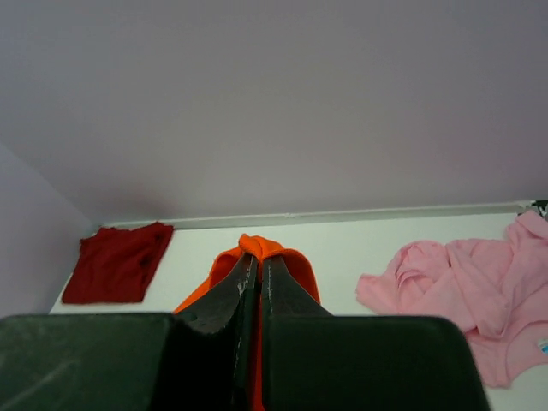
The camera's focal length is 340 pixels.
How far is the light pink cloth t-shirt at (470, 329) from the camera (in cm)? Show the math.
Actual size ≈ 24.4 cm
Endpoints: (448, 244), (485, 383)
Apparent size = √((485 - 448)² + (383 - 244)²) = 144 px
Depth = focal length × actual size / apparent size = 340 × 24.4 / 144 = 57.6 cm
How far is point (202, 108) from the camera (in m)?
0.622
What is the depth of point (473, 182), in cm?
68.5
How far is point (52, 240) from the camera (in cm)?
91.6
